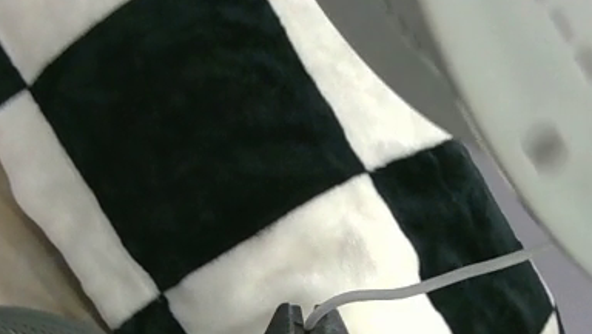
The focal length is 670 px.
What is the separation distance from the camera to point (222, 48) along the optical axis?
38.1 centimetres

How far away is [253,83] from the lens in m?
0.38

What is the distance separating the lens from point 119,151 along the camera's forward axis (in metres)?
0.37

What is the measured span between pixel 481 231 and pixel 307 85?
14.9cm

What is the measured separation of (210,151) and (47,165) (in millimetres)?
103

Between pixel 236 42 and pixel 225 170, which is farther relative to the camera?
pixel 236 42

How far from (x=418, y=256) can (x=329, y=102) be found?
0.10 m

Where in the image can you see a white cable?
(432, 282)

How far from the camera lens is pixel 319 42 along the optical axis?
0.41 metres

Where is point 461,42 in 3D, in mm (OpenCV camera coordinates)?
(13, -10, 54)

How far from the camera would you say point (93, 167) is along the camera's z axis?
0.38 m

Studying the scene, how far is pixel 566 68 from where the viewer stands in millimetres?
56

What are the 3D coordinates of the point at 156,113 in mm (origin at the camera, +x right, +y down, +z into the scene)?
(-76, -29, 371)

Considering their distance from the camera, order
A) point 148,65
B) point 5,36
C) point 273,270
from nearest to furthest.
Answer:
1. point 273,270
2. point 148,65
3. point 5,36

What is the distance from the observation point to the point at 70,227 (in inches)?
15.38

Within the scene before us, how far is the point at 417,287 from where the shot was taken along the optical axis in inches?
14.29

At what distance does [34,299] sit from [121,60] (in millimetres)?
158

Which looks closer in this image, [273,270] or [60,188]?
[273,270]
